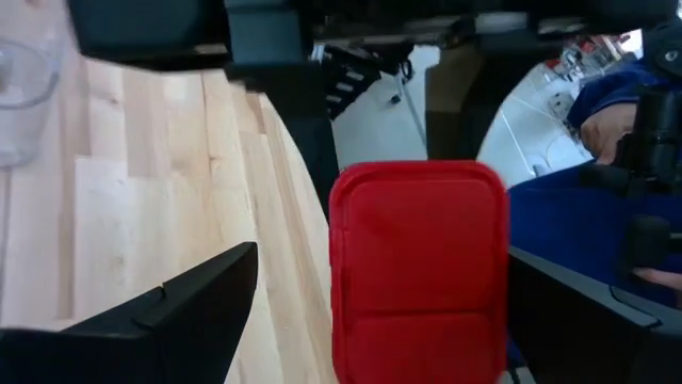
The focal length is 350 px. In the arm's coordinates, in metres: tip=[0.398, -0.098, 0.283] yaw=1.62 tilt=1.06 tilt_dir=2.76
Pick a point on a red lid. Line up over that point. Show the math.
Red lid: at (419, 266)
Where the gripper would land: (375, 255)
Offset right in the image ≈ -0.002 m
Offset up in the image ≈ -0.010 m
Image right, in the arm's axes = (cos(yaw), sin(yaw)) = (cos(1.62), sin(1.62)) = (-0.049, 0.999)
Image up, in the arm's axes = (-sin(yaw), cos(yaw)) = (-0.999, -0.049)
Move = offset right * image right + offset up * image up = -0.002 * (-0.049, 0.999) + (-0.010) * (-0.999, -0.049) = (0.010, -0.002) m
New position = tip + move = (0.398, -0.098) + (0.010, -0.002) = (0.408, -0.100) m
Length of the move = sqrt(0.010^2 + (-0.002)^2) = 0.010 m
Lined up already (within 0.02 m)? 0.010 < 0.02, so yes
